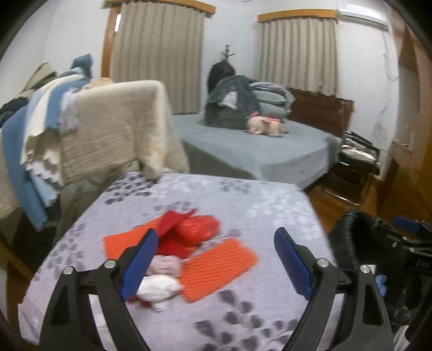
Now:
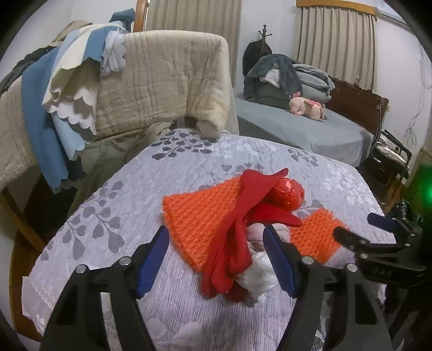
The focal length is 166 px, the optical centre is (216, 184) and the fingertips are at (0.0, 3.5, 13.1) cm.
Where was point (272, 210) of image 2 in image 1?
[171, 245]
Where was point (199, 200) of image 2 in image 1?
[132, 237]
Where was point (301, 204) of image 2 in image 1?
[214, 235]
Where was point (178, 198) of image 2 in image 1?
[116, 237]
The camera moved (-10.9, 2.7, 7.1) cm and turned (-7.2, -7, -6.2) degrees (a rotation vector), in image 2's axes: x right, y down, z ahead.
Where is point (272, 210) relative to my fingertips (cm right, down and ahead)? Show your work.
In image 1: (171, 245)
Lens distortion: too large to triangulate
Estimated depth ≈ 17.9 cm
Right of the camera ≈ 6.4 cm
Down from the camera ≈ 3.0 cm
From the fingertips = (right, down, depth) − fingertips = (6.4, 3.0, 17.9) − (0.0, 3.5, 13.1) = (6.4, -0.5, 4.8) cm
Between the fingers? no
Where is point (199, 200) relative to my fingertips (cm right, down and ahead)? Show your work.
In image 1: (132, 237)
Lens distortion: too large to triangulate
Estimated depth ≈ 19.6 cm
Right of the camera ≈ -1.9 cm
Down from the camera ≈ 2.0 cm
From the fingertips = (right, down, depth) − fingertips = (-1.9, 2.0, 19.6) − (0.0, 3.5, 13.1) = (-1.9, -1.5, 6.5) cm
Between the fingers? no
